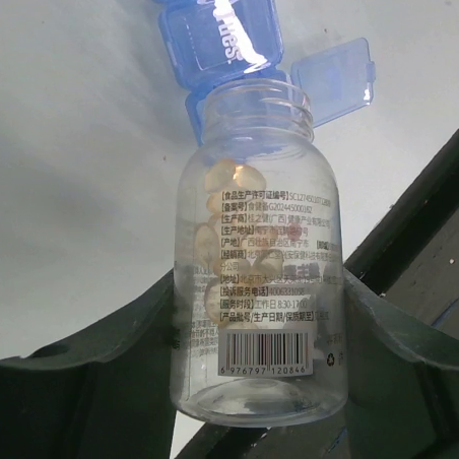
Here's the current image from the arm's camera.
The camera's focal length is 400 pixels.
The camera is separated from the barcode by 4 in.
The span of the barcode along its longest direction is 1 in.
